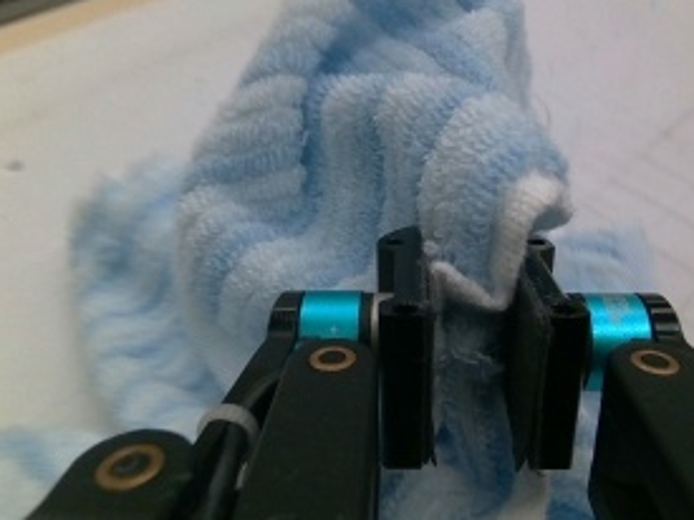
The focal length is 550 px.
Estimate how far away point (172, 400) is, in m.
0.141
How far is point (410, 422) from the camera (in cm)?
8.2
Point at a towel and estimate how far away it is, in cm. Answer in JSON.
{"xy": [374, 137], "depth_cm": 12.0}
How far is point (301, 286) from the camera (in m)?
0.115
